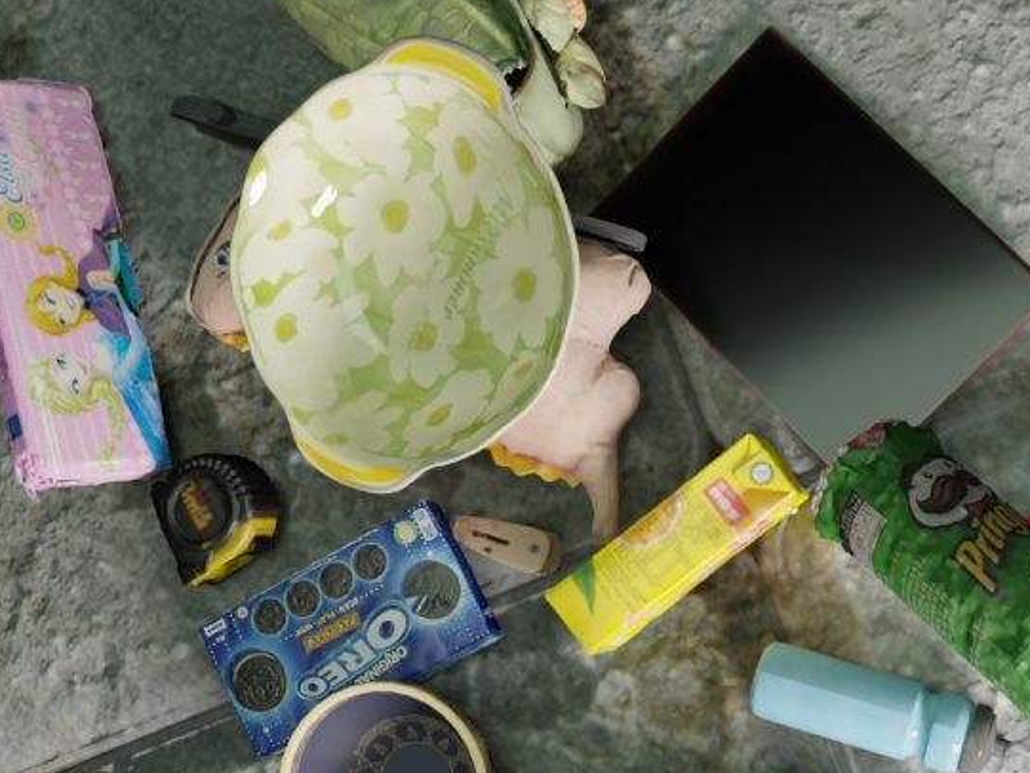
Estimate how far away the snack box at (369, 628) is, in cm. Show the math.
Endpoints: (224, 688), (469, 563)
Actual size: about 14.9 cm
Size in pixels = sqrt((469 - 224)^2 + (688 - 563)^2) = 275 px
Focal length: about 1750 px
Depth = focal length * actual size / size in pixels = 1750 * 14.9 / 275 = 94.8 cm
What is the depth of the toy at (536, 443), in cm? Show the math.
Endpoints: (227, 207), (631, 420)
Actual size: about 24.2 cm
Size in pixels = sqrt((631 - 227)^2 + (420 - 207)^2) = 457 px
Depth = focal length * actual size / size in pixels = 1750 * 24.2 / 457 = 92.7 cm
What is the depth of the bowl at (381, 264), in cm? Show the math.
Endpoints: (308, 96), (493, 443)
Actual size: about 19.3 cm
Size in pixels = sqrt((493 - 308)^2 + (443 - 96)^2) = 393 px
Depth = focal length * actual size / size in pixels = 1750 * 19.3 / 393 = 85.9 cm
